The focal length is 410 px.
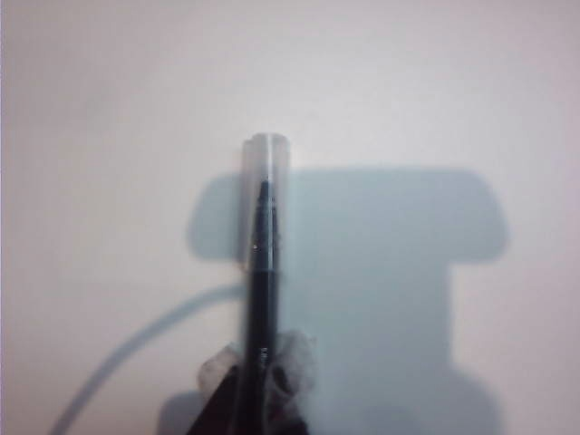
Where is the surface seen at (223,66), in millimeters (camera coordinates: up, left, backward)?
(43, 21, -120)

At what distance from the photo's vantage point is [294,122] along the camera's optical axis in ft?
0.373

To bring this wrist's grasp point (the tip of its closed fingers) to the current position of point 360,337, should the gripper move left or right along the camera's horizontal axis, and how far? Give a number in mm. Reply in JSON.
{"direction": "right", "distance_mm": 25}

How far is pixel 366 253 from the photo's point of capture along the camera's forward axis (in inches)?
4.13

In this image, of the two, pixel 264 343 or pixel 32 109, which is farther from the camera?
pixel 32 109

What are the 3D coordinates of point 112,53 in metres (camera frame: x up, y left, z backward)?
(0.050, 0.055, -0.126)

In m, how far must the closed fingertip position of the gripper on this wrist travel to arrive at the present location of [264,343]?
0.008

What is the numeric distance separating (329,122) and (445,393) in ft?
0.241

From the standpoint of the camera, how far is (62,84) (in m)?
0.127

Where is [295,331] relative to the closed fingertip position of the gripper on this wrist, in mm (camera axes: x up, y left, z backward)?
(9, -9, -7)

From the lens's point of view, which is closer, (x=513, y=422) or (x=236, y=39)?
(x=513, y=422)

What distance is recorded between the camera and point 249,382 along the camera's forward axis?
0.300 feet

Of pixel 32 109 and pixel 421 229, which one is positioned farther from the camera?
pixel 32 109

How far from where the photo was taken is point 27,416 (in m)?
0.111

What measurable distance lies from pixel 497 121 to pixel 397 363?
0.066m

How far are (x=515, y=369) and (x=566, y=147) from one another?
2.18 inches

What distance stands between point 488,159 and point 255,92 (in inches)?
2.55

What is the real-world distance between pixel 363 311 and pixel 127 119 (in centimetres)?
8.6

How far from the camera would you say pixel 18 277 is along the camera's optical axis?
0.118 m

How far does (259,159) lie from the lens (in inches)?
4.44

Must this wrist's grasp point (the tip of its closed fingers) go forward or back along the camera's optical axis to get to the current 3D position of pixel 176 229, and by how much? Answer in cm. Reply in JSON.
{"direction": "forward", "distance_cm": 1.8}

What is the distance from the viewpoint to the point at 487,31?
0.361 ft

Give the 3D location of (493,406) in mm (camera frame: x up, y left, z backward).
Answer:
(-44, -45, -95)

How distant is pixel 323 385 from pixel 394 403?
17 mm

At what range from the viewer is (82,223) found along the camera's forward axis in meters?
0.118
